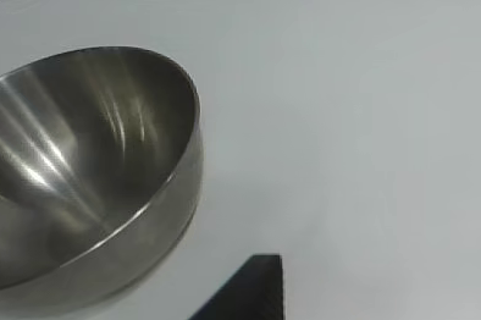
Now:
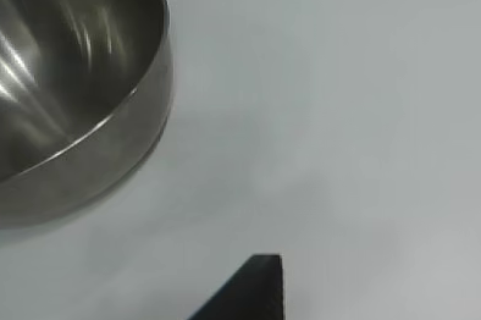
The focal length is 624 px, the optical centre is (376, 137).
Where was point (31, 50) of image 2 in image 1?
[68, 142]
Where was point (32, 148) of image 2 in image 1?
[69, 235]
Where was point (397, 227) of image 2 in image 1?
[426, 298]
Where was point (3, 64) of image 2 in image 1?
[41, 156]
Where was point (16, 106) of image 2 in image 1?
[54, 196]
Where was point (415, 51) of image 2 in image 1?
[432, 123]
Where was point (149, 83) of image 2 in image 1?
[183, 169]
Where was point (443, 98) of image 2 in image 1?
[463, 167]
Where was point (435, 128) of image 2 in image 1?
[456, 197]
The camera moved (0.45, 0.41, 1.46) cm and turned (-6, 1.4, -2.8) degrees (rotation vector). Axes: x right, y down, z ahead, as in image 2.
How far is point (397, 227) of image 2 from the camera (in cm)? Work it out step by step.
Same point in image 1: (426, 298)
Lens distortion: small
Corrected for the turn = (426, 298) rotated by (6, -1.4, 2.8) degrees = (404, 232)
Disparity in x = 404 - 397 = 7 px, too small to triangulate
Depth ≈ 36.0 cm
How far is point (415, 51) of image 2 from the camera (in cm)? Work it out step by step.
Same point in image 1: (432, 123)
Lens distortion: small
Corrected for the turn = (432, 123) rotated by (6, -1.4, 2.8) degrees = (419, 60)
Disparity in y = 60 - 51 = 9 px, too small to triangulate
Depth ≈ 46.1 cm
